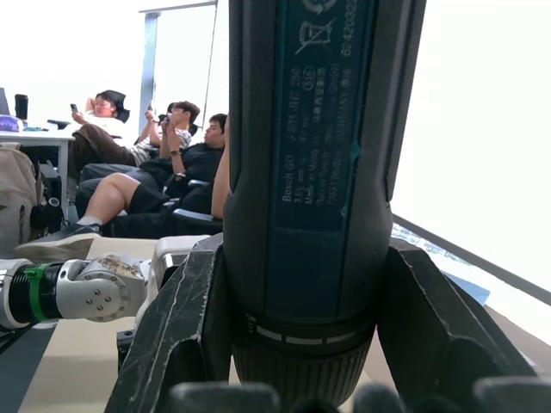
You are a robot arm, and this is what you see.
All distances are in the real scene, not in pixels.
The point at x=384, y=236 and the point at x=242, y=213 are 2.9 centimeters apart.
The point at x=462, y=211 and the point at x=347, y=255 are 103.5 centimeters apart.
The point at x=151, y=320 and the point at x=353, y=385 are 5.7 centimeters apart.
